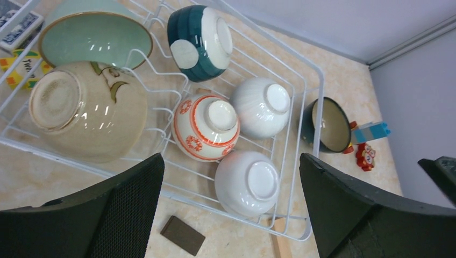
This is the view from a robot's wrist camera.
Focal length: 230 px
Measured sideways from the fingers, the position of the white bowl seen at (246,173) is 2.0 cm to the right.
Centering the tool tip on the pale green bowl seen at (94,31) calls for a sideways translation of 17.0 cm to the left.
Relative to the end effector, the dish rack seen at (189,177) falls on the left.
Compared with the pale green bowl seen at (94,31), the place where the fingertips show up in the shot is lower.
